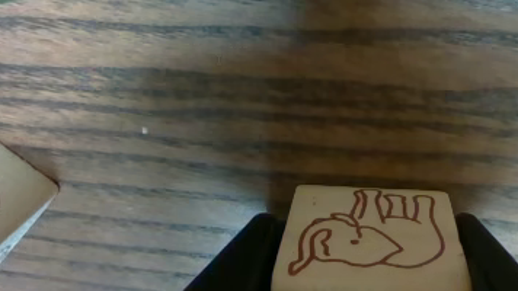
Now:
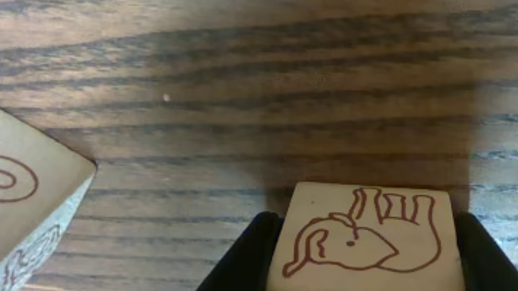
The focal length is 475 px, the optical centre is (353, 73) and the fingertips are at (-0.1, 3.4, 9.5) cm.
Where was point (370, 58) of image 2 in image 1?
[349, 120]
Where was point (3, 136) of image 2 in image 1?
out of view
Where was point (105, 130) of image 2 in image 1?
[75, 153]
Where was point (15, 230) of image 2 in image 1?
out of view
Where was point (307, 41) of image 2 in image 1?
[292, 96]
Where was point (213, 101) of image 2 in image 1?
[191, 139]
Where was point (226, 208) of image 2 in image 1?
[185, 243]
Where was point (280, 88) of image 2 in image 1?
[259, 136]
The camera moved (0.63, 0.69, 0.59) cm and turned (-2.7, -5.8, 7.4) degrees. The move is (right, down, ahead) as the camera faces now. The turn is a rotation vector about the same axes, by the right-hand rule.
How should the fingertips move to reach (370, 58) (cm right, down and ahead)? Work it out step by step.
Same point in image 1: (349, 120)
Lens distortion: small
Without the rotation = (349, 120) rotated by (2.7, 5.8, -7.4) degrees = (402, 95)
Disparity in y = 95 - 58 = 37 px
Pixels from centre = 95 - 73 = 22 px
Depth = (focal length × move down - pixels from centre × move ahead) / disparity = (475 × 0.69 - 22 × 0.59) / 37 = (327.75 - 12.98) / 37 = 314.77 / 37 = 8.5 cm
Right of the camera = (x - centre x) × depth / focal length = (370 - 353) × 8.5 / 475 = 0.3 cm
Down from the camera = (y - centre y) × depth / focal length = (58 - 73) × 8.5 / 475 = -0.3 cm
From the fingertips = (right, down, depth) - fingertips = (0.3, -0.3, 8.5) - (-0.1, 3.4, 9.5) = (0.4, -3.7, -1.0) cm
Between the fingers? no
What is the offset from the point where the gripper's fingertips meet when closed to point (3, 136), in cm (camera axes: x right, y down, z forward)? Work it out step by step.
Same point in image 1: out of view, so can't triangulate
Depth ≈ 9.2 cm
Right of the camera = (x - centre x) × depth / focal length = (3 - 353) × 9.2 / 475 = -6.8 cm
Down from the camera = (y - centre y) × depth / focal length = (136 - 73) × 9.2 / 475 = 1.2 cm
From the fingertips = (right, down, depth) - fingertips = (-6.8, 1.2, 9.2) - (-0.1, 3.4, 9.5) = (-6.7, -2.2, -0.3) cm
Between the fingers? no
